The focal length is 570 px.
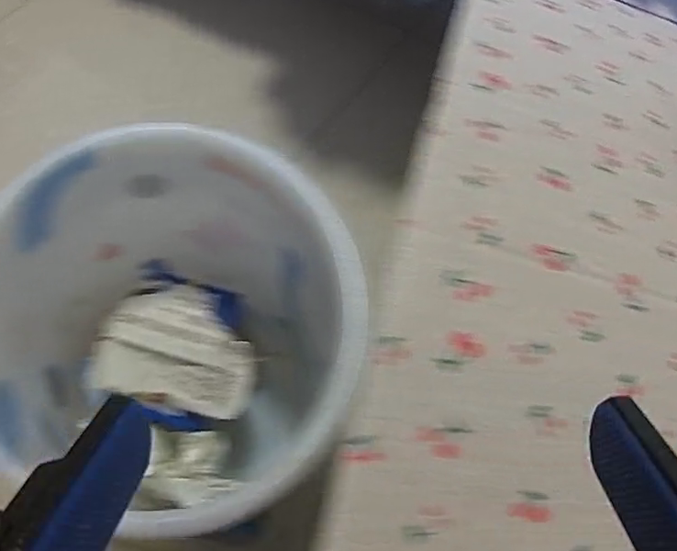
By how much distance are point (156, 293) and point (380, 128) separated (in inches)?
16.75

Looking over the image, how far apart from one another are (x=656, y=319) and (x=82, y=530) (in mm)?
242

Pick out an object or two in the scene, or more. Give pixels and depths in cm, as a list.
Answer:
- white trash bin (154, 241): 33.3 cm
- floral mattress (576, 315): 22.8 cm

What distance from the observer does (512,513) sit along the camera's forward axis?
18.8cm

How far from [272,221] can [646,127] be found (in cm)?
22.1

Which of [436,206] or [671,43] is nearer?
[436,206]

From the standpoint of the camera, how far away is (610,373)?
0.710 ft

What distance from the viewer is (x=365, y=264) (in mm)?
586

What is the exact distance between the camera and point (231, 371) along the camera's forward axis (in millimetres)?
318

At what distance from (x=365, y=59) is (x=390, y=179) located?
0.209 metres

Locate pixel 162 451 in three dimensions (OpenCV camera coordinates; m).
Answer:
(-0.103, 0.103, 0.308)

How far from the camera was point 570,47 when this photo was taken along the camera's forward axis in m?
0.314

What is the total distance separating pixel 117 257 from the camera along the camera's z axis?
0.329 m

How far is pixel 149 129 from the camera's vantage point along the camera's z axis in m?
0.257

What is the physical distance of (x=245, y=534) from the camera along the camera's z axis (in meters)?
0.349

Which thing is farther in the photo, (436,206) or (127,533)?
(436,206)

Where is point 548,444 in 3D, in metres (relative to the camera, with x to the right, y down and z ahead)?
(0.080, 0.066, 0.201)

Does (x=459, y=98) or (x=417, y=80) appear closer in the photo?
(x=459, y=98)
